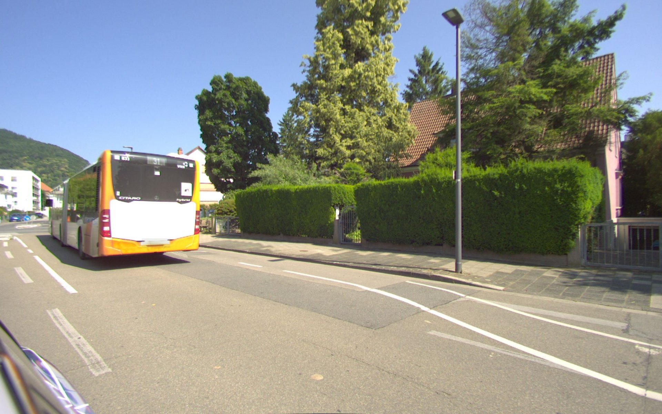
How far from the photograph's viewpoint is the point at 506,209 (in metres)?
9.15

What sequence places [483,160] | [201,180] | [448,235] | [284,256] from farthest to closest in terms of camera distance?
[483,160] > [284,256] > [448,235] > [201,180]

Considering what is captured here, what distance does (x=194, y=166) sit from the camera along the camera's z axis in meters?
9.53

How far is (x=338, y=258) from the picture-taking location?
1028 cm

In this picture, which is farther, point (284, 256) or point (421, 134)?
point (421, 134)

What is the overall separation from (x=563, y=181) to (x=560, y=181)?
0.08 meters

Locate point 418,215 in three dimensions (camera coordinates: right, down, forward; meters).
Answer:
(2.94, 0.31, 10.95)

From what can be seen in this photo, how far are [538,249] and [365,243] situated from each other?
221 inches

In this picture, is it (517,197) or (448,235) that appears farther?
(448,235)

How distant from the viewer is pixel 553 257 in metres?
8.65

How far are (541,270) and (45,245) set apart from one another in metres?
20.2

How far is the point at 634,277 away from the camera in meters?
6.92

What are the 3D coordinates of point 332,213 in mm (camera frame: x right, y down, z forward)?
(283, 288, 13835)

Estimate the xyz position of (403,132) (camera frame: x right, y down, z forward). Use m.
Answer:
(5.51, -5.07, 24.41)

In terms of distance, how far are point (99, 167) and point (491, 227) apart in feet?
33.8

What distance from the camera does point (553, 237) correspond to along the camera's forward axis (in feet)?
28.0

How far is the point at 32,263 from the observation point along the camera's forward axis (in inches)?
400

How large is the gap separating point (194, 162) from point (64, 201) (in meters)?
8.20

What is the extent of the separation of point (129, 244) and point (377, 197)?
25.1 ft

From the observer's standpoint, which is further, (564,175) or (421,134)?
(421,134)

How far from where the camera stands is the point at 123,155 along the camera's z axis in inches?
330

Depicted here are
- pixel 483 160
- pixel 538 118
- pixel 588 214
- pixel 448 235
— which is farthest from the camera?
pixel 483 160

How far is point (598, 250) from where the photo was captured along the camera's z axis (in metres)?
9.15
